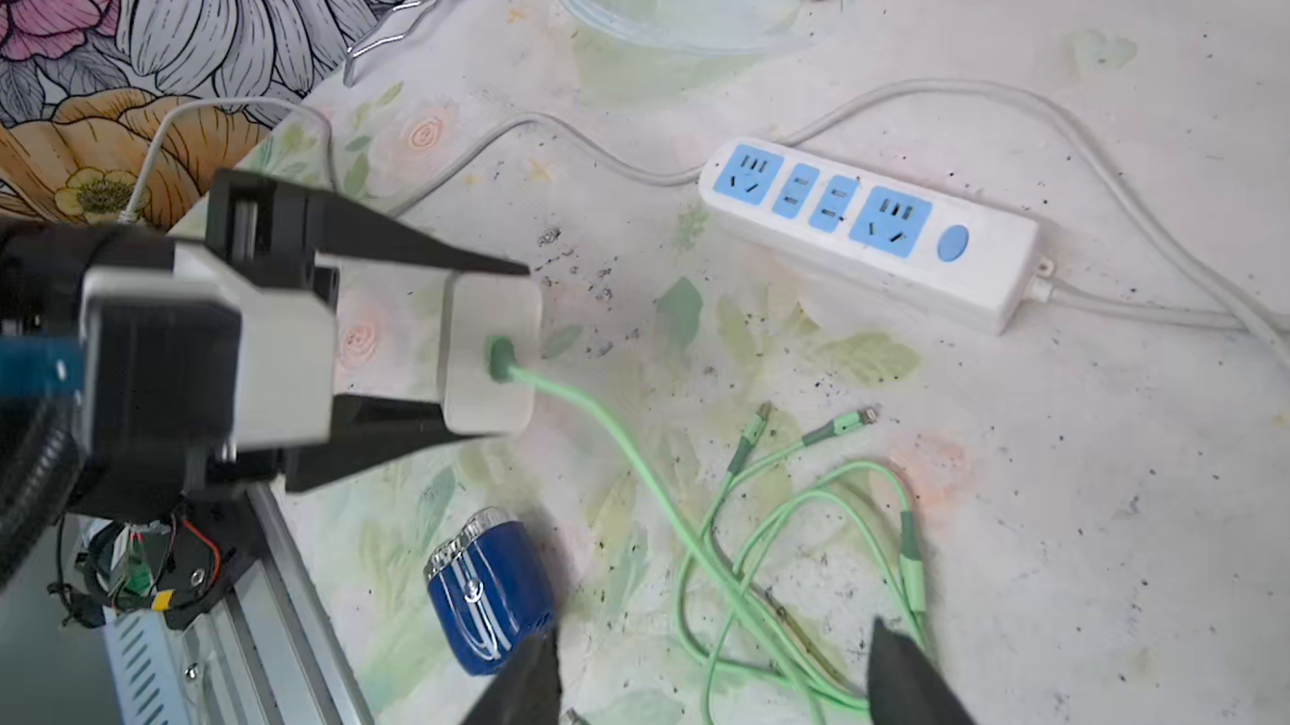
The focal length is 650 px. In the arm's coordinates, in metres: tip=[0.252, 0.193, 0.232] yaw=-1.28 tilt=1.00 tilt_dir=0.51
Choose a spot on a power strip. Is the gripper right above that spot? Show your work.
Power strip: at (947, 252)
Going straight down, the gripper lands at: (883, 671)
Offset right in the picture ~ 0.054 m
Offset up in the picture ~ 0.174 m
Picture right, in the arm's axes = (cos(yaw), sin(yaw)) = (cos(-1.28), sin(-1.28)) = (0.287, -0.958)
Picture up, in the arm's axes = (-sin(yaw), cos(yaw)) = (0.958, 0.287)
Move = offset right * picture right + offset up * picture up = 0.054 * (0.287, -0.958) + 0.174 * (0.958, 0.287) = (0.182, -0.002) m
New position = tip + move = (0.252, 0.193) + (0.182, -0.002) = (0.434, 0.191) m
Length of the move = sqrt(0.182**2 + (-0.002)**2) = 0.182 m
Lined up (within 0.02 m)? 0.182 >= 0.02, so no
